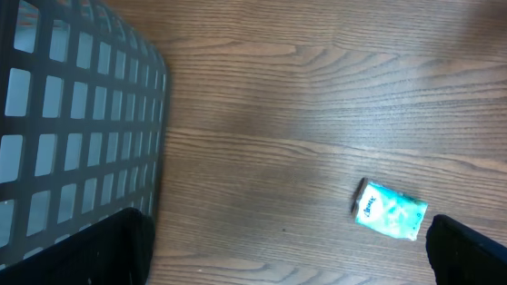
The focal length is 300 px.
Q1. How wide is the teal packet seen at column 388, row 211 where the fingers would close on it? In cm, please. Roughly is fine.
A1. 5 centimeters.

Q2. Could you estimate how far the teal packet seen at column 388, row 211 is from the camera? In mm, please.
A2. 343 millimeters.

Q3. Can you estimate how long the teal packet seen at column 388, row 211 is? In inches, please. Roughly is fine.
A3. 3 inches.

